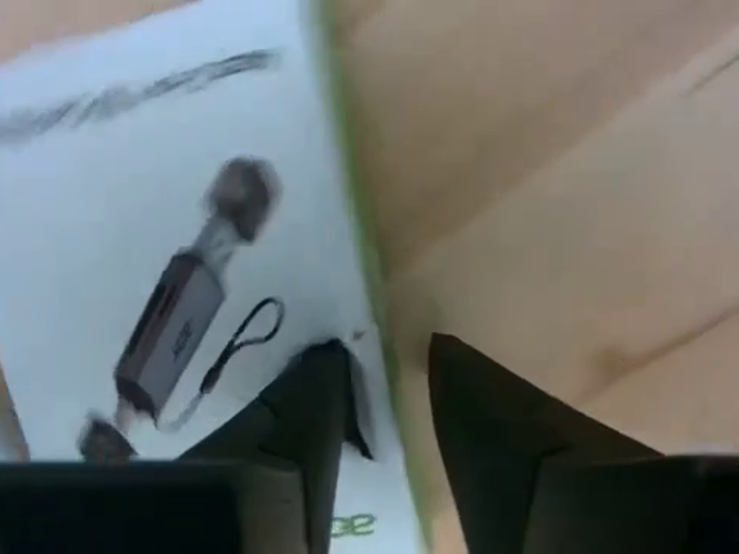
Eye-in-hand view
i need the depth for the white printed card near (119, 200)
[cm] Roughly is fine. 10cm
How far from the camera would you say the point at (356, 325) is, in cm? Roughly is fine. 10cm
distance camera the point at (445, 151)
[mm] 97mm
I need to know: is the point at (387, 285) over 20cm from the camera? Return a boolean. False
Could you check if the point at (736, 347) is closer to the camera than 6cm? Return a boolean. False
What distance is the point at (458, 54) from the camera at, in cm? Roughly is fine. 9cm
